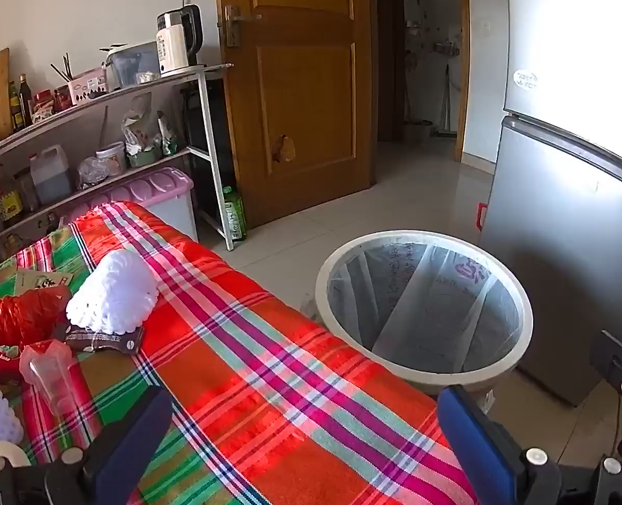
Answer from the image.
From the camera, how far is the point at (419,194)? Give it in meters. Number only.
1.710

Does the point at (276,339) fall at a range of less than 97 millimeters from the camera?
No.

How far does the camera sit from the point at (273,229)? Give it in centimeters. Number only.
138.3

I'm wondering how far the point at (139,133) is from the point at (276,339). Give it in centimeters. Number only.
118.4

